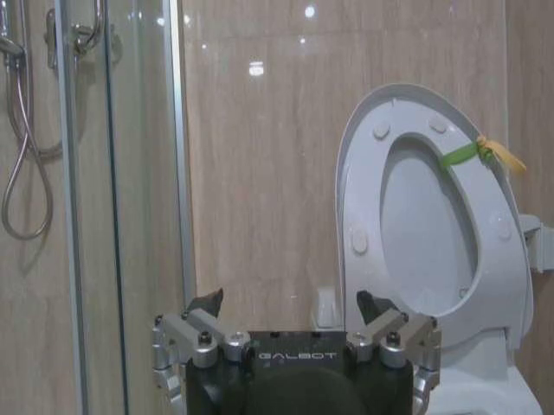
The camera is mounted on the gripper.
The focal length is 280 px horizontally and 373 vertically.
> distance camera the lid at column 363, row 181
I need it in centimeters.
Its depth is about 61.3 centimeters.
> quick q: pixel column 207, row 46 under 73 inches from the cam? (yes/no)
yes
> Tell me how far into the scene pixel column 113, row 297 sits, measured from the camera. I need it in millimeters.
Looks like 442 millimeters.
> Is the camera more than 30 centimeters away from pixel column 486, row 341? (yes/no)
yes
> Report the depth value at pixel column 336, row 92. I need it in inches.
35.7 inches from the camera.
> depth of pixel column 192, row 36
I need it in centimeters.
Its depth is about 88.6 centimeters.
